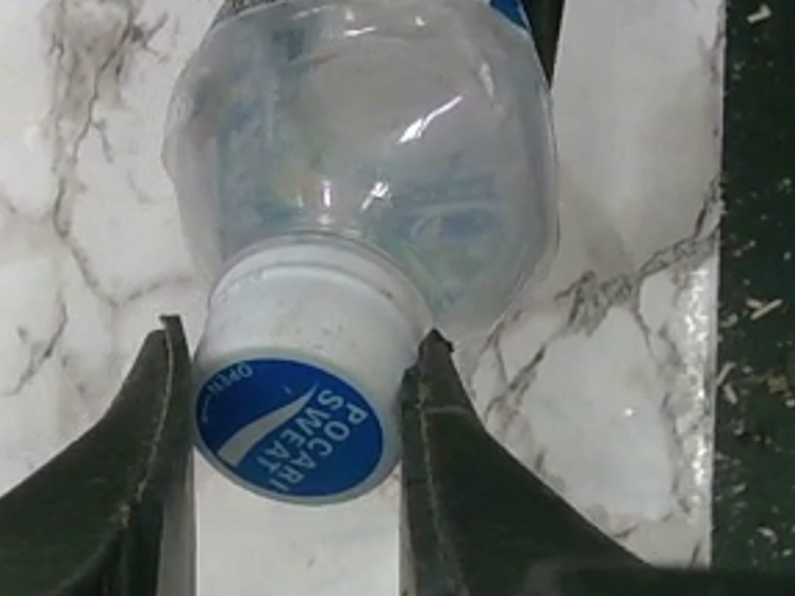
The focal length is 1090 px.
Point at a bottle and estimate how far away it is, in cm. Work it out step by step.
Pixel: (358, 137)
Opposite edges: (170, 171), (550, 129)
Apparent size = √((550 - 170)² + (171 - 129)²) = 382 px
True size ≈ 6.1 cm
Depth = focal length · true size / apparent size = 1090 · 6.1 / 382 = 17.4 cm
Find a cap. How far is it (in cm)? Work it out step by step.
Pixel: (314, 331)
Opposite edges: (274, 497), (337, 238)
Apparent size = √((337 - 274)² + (497 - 238)²) = 267 px
True size ≈ 3.5 cm
Depth = focal length · true size / apparent size = 1090 · 3.5 / 267 = 14.3 cm
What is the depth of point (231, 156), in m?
0.17
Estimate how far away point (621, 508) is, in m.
0.29
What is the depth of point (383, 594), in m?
0.29
